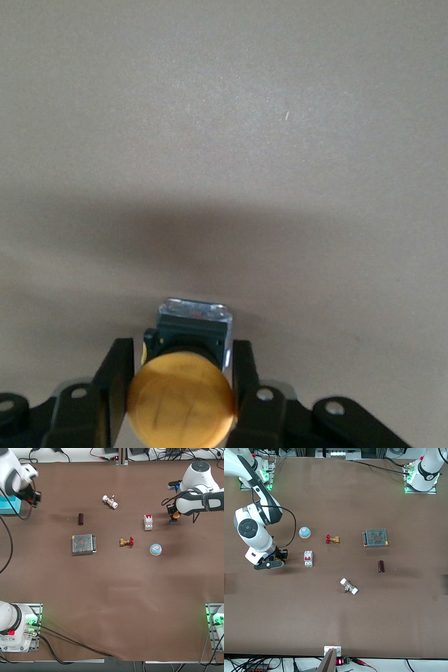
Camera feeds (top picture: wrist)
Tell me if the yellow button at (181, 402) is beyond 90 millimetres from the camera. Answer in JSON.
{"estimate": true}

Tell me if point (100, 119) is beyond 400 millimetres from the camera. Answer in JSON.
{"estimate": false}

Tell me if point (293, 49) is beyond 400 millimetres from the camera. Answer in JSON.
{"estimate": false}

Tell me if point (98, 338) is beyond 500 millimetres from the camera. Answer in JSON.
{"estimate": false}

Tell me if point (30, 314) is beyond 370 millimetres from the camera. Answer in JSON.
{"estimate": false}

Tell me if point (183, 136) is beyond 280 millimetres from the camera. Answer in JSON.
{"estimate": false}

